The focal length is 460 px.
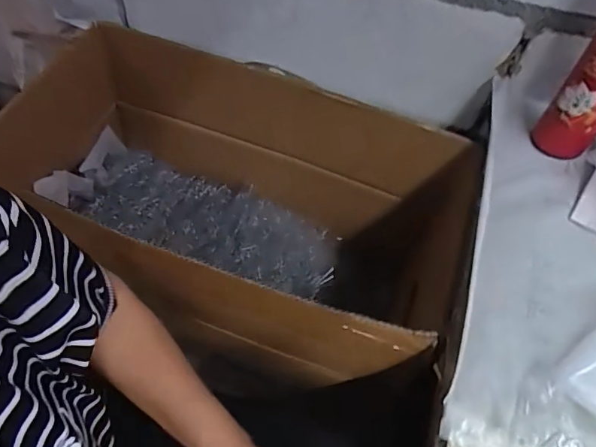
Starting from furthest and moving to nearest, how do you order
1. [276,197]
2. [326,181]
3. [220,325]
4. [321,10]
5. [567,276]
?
[276,197]
[326,181]
[321,10]
[220,325]
[567,276]

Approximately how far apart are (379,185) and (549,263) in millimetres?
330

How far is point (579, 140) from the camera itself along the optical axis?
0.603 m

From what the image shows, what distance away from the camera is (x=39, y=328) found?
0.842 feet

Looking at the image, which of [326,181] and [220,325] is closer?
[220,325]

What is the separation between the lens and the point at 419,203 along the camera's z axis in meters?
0.776

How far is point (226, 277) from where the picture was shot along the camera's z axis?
1.612 ft

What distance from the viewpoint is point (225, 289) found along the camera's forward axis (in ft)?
1.649

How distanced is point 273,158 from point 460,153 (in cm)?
30.2

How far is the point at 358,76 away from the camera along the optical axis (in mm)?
873

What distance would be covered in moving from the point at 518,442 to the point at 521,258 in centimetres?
19.5

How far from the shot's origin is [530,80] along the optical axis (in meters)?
0.676

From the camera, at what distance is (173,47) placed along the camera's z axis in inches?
25.51

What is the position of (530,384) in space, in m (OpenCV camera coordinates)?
(0.209, 0.146, 0.431)

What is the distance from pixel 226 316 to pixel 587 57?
50.6 cm

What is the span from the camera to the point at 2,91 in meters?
1.050

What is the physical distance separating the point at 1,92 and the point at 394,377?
1070mm

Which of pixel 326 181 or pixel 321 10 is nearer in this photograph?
pixel 321 10

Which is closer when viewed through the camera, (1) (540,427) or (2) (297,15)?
(1) (540,427)

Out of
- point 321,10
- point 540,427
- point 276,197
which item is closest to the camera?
point 540,427

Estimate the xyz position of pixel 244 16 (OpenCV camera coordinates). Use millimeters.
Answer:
(-92, -352, 803)

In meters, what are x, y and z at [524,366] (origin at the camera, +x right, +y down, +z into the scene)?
(0.208, 0.133, 0.441)

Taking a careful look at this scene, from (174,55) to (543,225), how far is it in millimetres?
524
